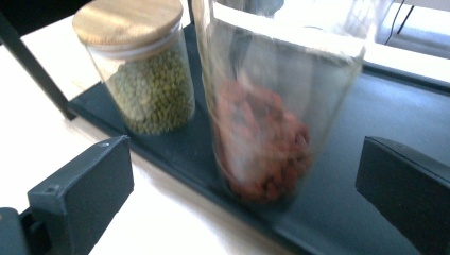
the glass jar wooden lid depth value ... 14cm
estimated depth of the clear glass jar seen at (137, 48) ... 13cm
